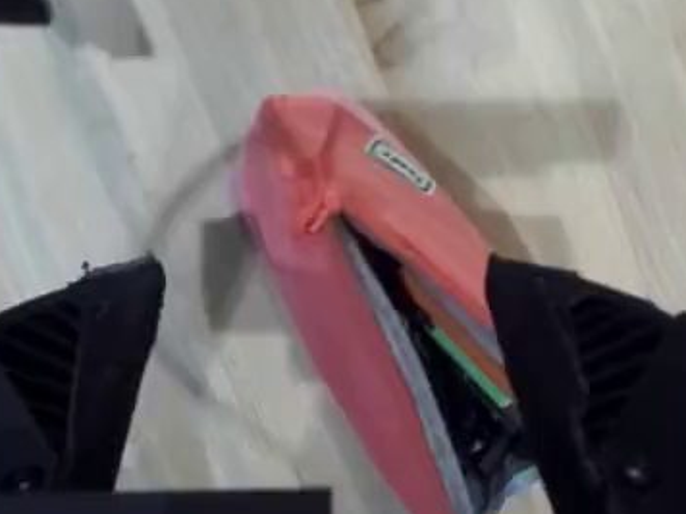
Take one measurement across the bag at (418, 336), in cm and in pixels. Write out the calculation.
Actual span ≈ 22.2 cm
Endpoints: (274, 96), (513, 492)
Span in pixels = √((513 - 274)² + (492 - 96)²) = 463 px
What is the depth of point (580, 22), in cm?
35.1
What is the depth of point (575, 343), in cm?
14.3
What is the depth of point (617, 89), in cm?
35.5
